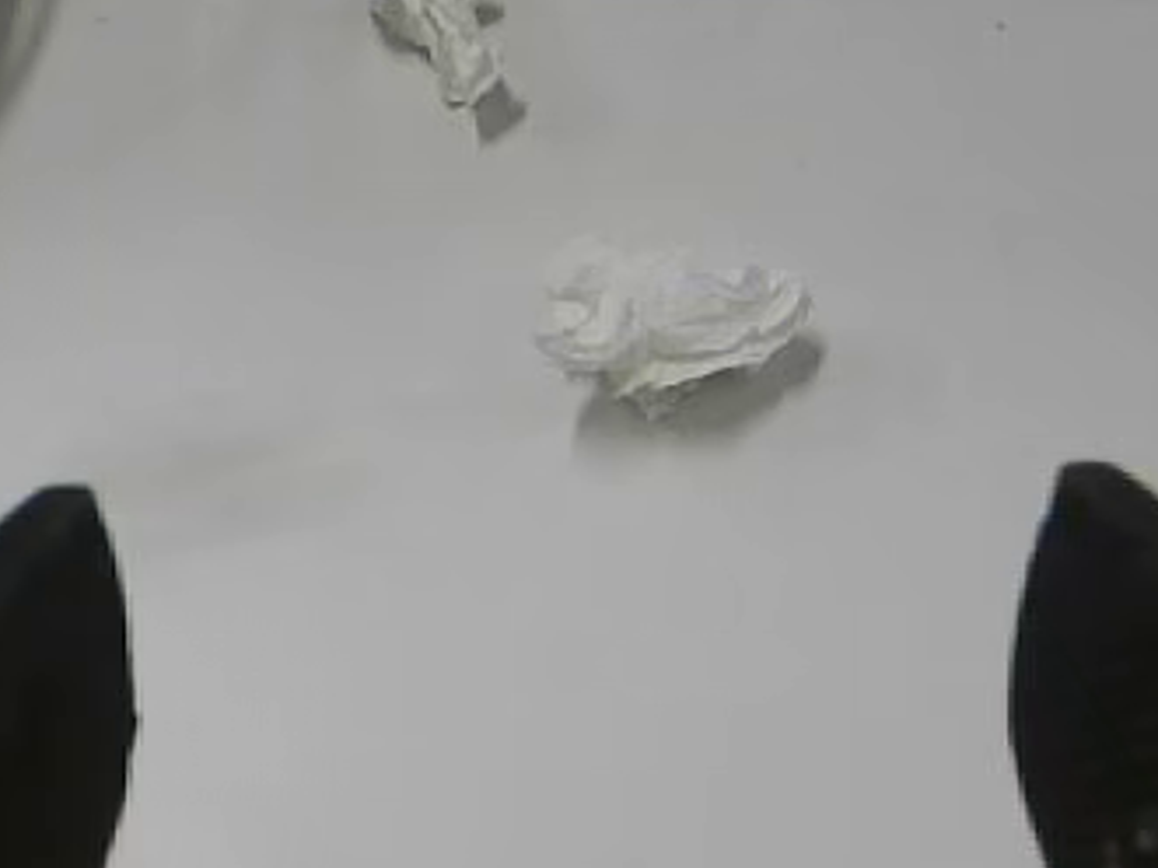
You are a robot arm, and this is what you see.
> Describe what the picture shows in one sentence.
Two dark gripper fingers frame a pale, smooth surface on which two crumpled white wads, possibly paper or tissue, are lying, one near the center and one at the top edge.
> what is distance of the crumpled wad seen at [669, 323] to the camera
Report lengths in cm. Answer in JSON.
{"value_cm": 37.3}
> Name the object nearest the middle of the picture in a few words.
Crumpled white paper or tissue
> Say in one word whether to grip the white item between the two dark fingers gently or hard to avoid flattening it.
Gently
> Before I pick it up, is the crumpled wad seen at [669, 323] wider than 7 centimetres? Answer in JSON.
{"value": false}
